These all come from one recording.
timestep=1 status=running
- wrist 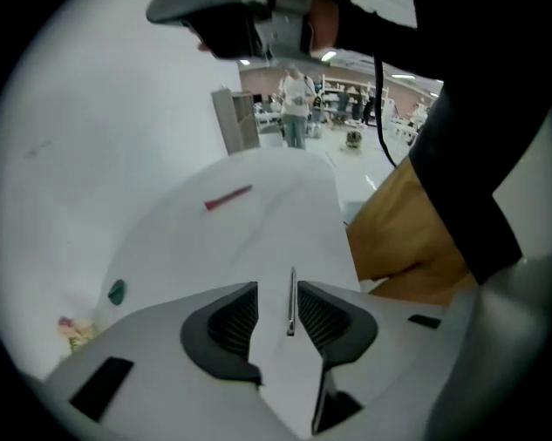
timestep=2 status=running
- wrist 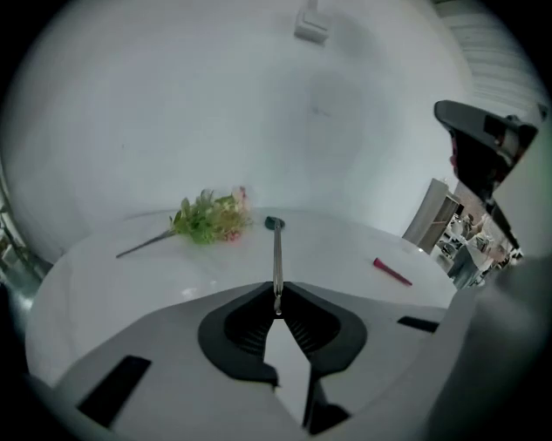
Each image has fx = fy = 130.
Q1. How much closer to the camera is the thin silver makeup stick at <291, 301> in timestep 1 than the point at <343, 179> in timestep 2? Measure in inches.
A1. 10.7

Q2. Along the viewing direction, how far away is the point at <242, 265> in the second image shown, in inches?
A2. 9.2

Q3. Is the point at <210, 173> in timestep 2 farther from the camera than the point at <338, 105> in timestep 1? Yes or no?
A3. No

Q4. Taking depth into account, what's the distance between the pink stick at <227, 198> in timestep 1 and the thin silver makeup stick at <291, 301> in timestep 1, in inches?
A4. 9.5

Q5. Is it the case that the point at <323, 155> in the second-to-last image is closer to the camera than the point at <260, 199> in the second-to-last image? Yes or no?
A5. No

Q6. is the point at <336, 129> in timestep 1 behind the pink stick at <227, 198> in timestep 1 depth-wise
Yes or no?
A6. Yes

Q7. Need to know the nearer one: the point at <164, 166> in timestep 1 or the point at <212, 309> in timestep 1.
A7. point at <212, 309> in timestep 1

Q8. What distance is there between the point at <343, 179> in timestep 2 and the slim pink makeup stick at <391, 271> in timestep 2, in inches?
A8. 12.7

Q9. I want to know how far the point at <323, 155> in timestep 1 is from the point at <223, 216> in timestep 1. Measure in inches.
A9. 103.5

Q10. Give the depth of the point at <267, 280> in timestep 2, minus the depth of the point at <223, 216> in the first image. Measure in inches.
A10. -1.5

